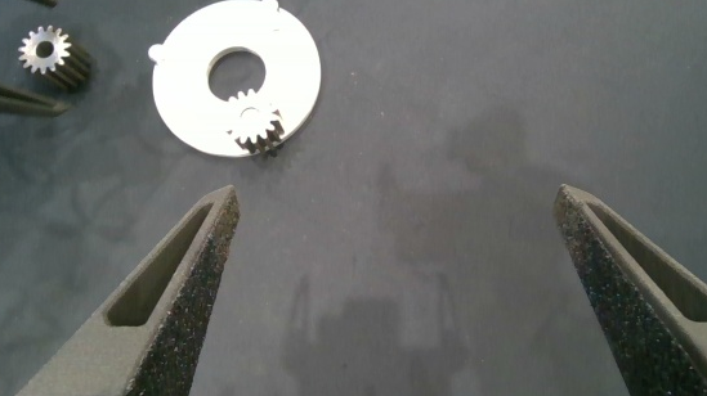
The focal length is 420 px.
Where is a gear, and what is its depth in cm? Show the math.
Location: (52, 55)
Edges: (45, 78), (67, 35)
Span in the image = √((67 − 45)² + (78 − 35)²) = 48 px
Actual span ≈ 4.0 cm
Distance = focal length × actual span ÷ span in the image = 420 × 4.0 ÷ 48 = 35.0 cm
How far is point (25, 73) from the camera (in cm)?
36.1
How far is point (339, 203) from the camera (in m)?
0.327
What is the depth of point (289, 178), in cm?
33.2
